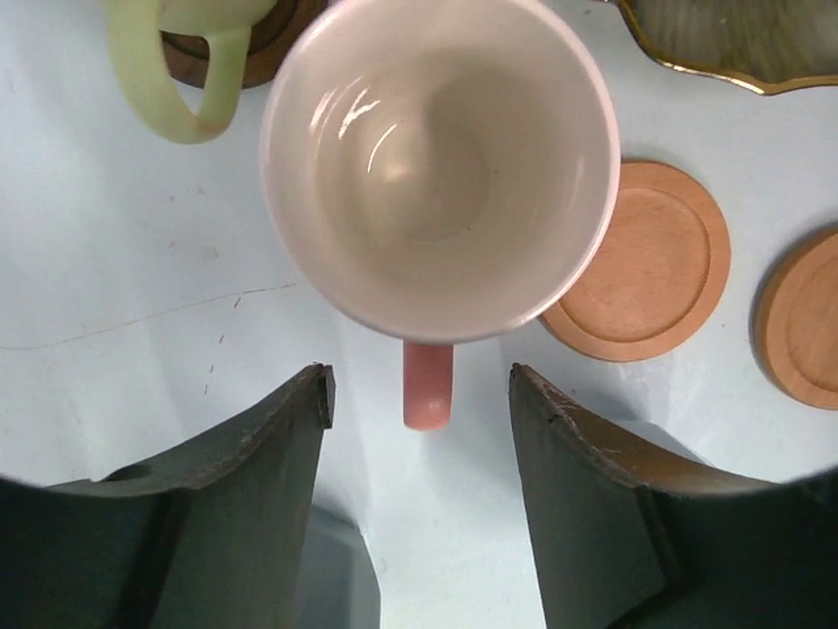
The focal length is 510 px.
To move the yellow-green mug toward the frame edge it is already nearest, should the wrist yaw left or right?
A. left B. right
B
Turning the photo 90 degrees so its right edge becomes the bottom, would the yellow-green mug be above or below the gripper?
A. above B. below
A
